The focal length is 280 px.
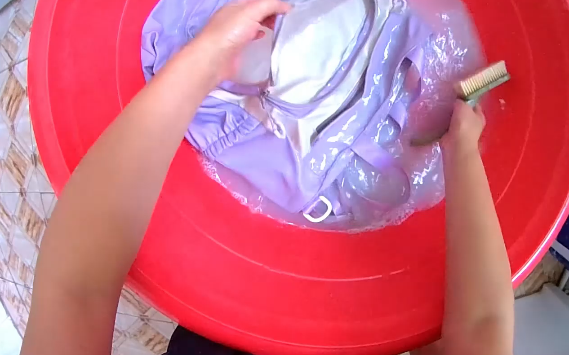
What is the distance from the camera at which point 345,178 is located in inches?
16.33

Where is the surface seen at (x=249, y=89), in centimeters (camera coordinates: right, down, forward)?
(-4.0, -10.5, 31.4)

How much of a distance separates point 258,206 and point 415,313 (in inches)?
10.75

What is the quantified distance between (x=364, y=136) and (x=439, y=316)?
0.272m

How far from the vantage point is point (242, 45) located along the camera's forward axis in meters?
0.234

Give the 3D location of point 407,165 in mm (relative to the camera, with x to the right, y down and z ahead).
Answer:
(197, -23, 411)

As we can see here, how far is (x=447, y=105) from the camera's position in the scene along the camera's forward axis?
39.9 centimetres

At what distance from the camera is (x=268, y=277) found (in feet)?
1.062

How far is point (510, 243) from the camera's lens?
0.285 m

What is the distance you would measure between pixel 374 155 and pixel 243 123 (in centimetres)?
19.8

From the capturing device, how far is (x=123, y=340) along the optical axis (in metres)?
0.523

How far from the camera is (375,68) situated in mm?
363

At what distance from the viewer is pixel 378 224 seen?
1.397 feet

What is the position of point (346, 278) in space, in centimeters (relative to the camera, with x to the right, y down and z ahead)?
(8.5, 13.4, 34.6)

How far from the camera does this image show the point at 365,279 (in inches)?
13.54
